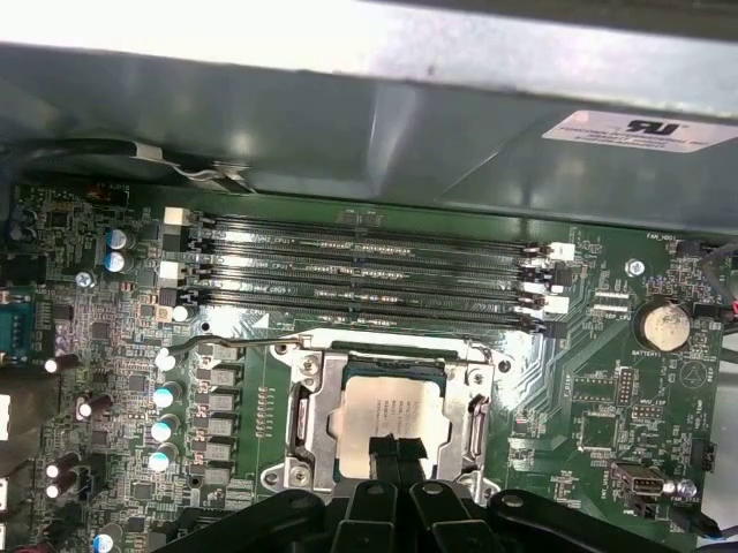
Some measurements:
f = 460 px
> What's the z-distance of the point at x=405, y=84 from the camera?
43 mm
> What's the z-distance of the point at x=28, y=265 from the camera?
177 mm
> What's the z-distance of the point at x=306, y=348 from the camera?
189 mm
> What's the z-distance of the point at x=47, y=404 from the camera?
183 mm
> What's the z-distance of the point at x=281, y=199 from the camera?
188 mm
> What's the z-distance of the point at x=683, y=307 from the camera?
191 mm
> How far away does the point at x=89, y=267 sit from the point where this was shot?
188 mm
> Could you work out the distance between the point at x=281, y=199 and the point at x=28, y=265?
102 mm
